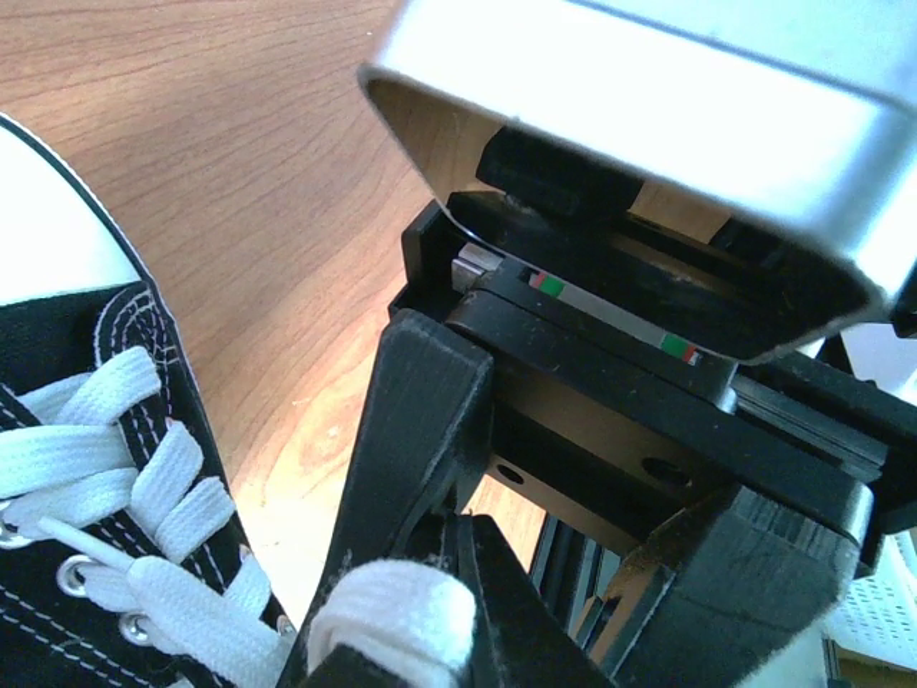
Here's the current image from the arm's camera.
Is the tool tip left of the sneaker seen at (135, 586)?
no
